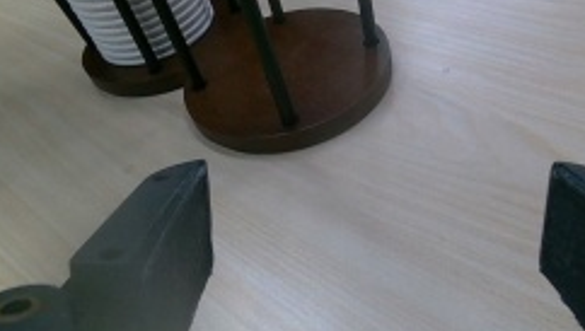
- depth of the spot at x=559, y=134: 20 cm.
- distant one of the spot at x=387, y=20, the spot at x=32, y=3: The spot at x=32, y=3.
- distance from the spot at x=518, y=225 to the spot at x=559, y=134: 5 cm.
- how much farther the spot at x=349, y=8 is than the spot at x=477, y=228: 13 cm.
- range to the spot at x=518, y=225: 18 cm.
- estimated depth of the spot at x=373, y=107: 24 cm.
